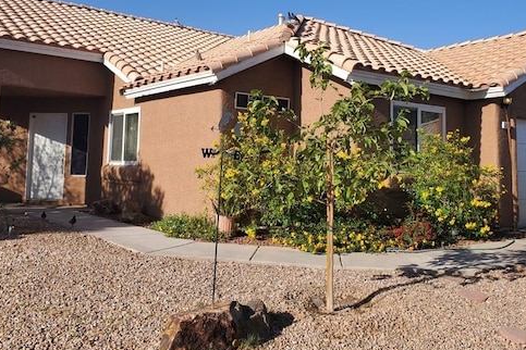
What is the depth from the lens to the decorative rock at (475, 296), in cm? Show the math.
Opposite edges: (459, 290), (486, 299)
Real size across the line of sight: about 32.3 cm
Size in pixels = sqrt((486 - 459)^2 + (299 - 290)^2) = 28 px
Focal length: about 520 px
Distance = focal length * real size / size in pixels = 520 * 32.3 / 28 = 599.9 cm
